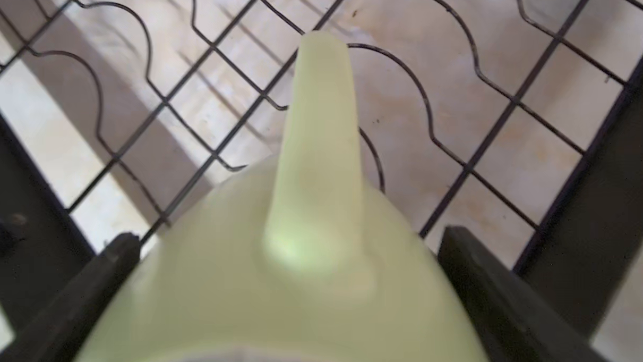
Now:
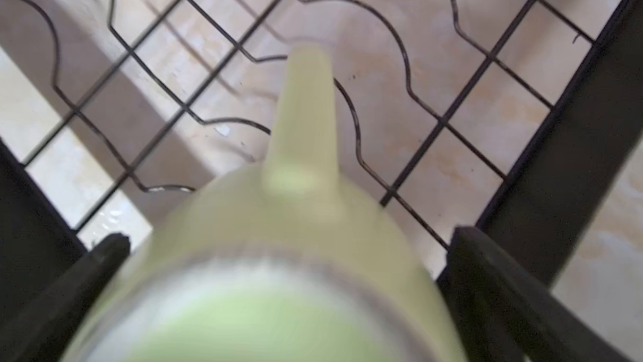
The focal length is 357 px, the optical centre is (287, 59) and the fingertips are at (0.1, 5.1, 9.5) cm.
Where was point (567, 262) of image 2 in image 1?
[608, 310]
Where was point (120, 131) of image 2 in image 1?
[155, 177]
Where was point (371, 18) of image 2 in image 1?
[392, 64]
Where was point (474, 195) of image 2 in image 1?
[506, 243]
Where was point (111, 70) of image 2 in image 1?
[148, 119]
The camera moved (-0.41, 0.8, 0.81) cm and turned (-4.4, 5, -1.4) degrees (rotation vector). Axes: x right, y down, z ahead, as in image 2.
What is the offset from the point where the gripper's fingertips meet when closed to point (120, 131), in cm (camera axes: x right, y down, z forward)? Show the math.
Same point in image 1: (155, 177)
Lens distortion: small, but non-square pixels can throw off triangulation
Depth ≈ 17.7 cm
Right of the camera ≈ -8.3 cm
Down from the camera ≈ 3.3 cm
From the fingertips = (right, down, depth) - fingertips = (-8.3, 3.3, 17.7) - (0.1, 5.1, 9.5) = (-8.4, -1.8, 8.2) cm
Between the fingers? no
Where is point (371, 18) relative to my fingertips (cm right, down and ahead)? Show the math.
Same point in image 1: (392, 64)
Lens distortion: small, but non-square pixels can throw off triangulation
Depth ≈ 17.5 cm
Right of the camera ≈ 4.1 cm
Down from the camera ≈ -1.8 cm
From the fingertips = (right, down, depth) - fingertips = (4.1, -1.8, 17.5) - (0.1, 5.1, 9.5) = (4.0, -6.9, 8.0) cm
Between the fingers? no
